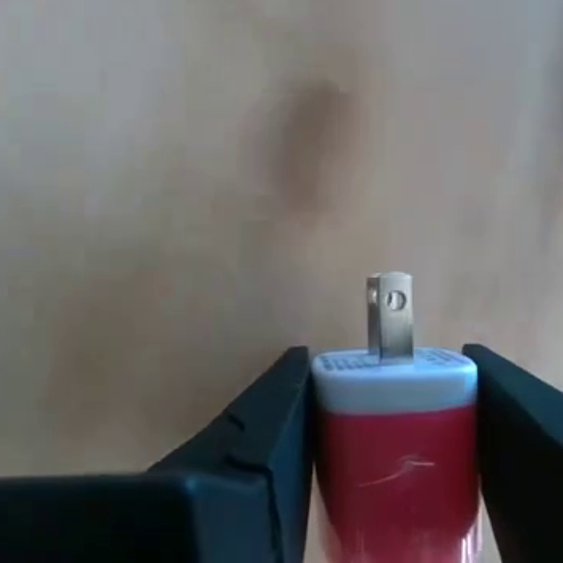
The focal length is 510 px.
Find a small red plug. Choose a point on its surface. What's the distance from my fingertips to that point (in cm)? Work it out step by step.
Where the fingertips would meet: at (397, 366), depth: about 10.9 cm
Small red plug: at (397, 454), depth: about 8.3 cm
Ahead = object depth - fingertip depth = 8.3 - 10.9 = -2.6 cm
Right of the fingertips: about -0.3 cm
Down from the fingertips: about 1.0 cm
Total distance = sqrt(ahead^2 + right^2 + down^2) = sqrt((-2.6)^2 + (-0.3)^2 + 1.0^2) = 2.8 cm
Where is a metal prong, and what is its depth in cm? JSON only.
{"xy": [389, 316], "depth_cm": 9.2}
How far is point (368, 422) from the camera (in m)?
0.083
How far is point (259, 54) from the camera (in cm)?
11.8
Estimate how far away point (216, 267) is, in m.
0.112
